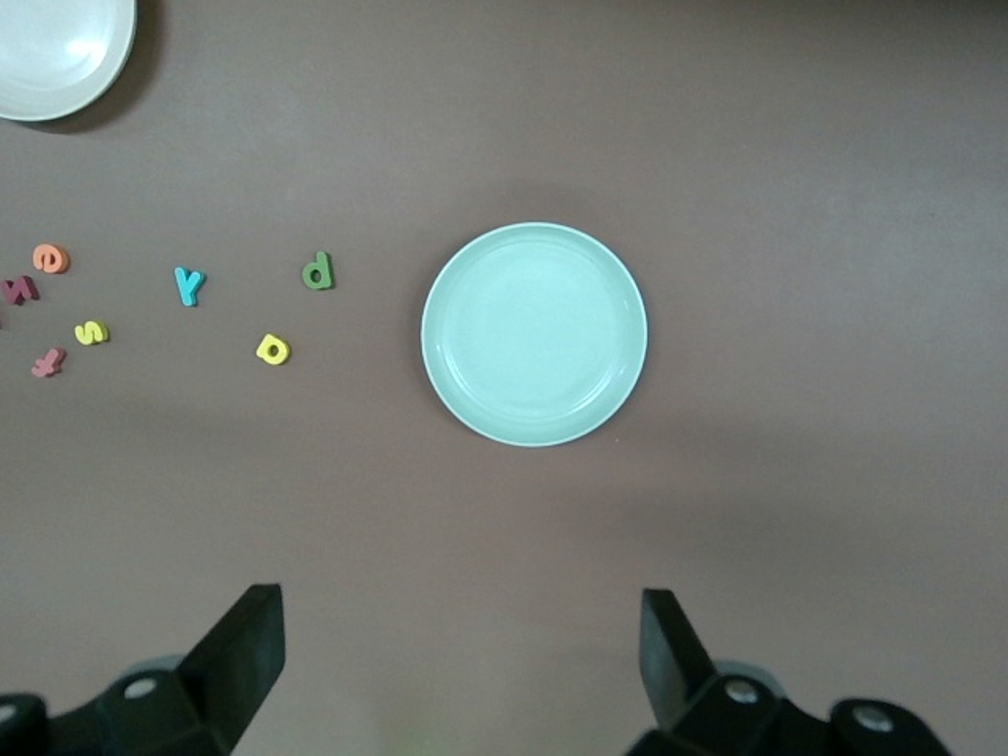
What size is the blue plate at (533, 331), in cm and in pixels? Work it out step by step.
Physical size ≈ 20.0 cm
Opposite edges: (455, 255), (614, 414)
Apparent size = √((614 - 455)² + (414 - 255)²) = 225 px
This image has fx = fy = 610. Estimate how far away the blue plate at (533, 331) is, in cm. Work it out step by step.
Distance = focal length · physical size / apparent size = 610 · 20.0 / 225 = 54.2 cm
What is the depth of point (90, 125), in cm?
52.9
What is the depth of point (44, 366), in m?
0.565
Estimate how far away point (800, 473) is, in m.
0.587
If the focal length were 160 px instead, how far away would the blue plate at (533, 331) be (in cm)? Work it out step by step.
Distance = focal length · physical size / apparent size = 160 · 20.0 / 225 = 14.2 cm
